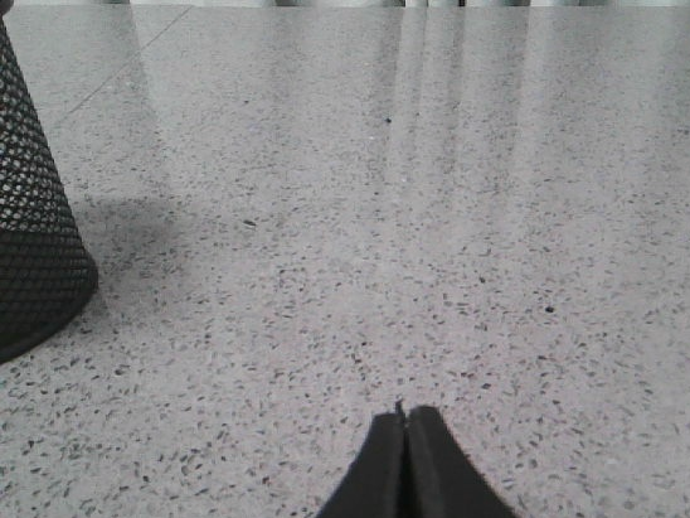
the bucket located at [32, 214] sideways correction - 11 centimeters left
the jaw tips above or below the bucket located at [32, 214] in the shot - below
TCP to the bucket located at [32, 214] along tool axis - 9 centimeters
